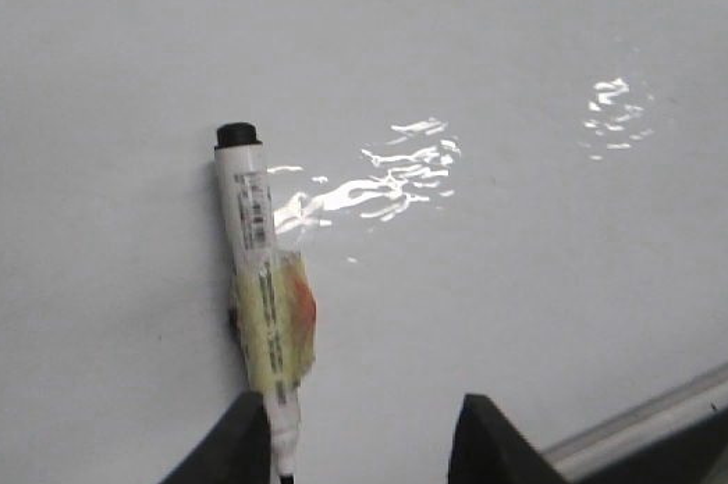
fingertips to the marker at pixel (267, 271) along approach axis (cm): 11
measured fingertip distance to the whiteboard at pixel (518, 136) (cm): 18
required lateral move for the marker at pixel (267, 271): left
